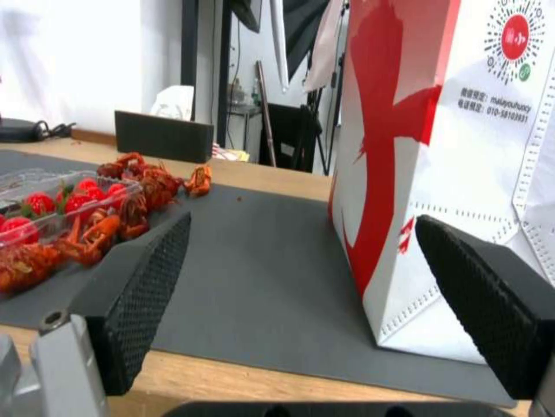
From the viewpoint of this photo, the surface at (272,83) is 109 inches away.
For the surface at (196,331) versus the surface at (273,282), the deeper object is the surface at (273,282).
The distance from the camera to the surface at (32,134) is 26 inches.
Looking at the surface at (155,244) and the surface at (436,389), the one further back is the surface at (436,389).
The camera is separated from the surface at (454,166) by 8 inches.
